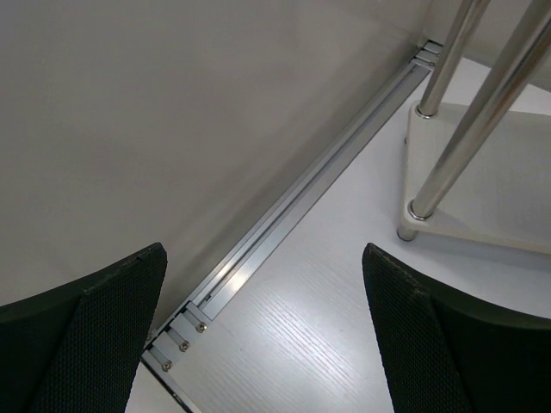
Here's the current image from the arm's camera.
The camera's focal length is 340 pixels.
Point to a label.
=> Not in this picture
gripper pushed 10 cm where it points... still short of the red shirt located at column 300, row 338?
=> Can't see any red shirt
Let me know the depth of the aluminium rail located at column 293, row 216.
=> 48 cm
